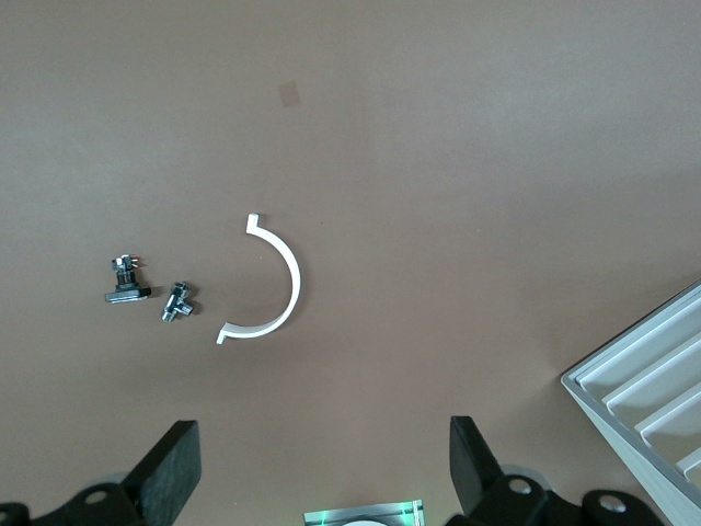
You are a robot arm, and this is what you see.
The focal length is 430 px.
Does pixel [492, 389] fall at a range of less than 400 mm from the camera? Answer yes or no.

No

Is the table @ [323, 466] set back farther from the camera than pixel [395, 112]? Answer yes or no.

Yes

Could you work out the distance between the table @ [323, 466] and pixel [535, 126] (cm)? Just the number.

59.0

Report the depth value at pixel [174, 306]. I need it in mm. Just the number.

606

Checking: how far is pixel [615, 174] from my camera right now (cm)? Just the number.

57.2

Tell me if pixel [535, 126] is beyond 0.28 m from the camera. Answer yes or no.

Yes

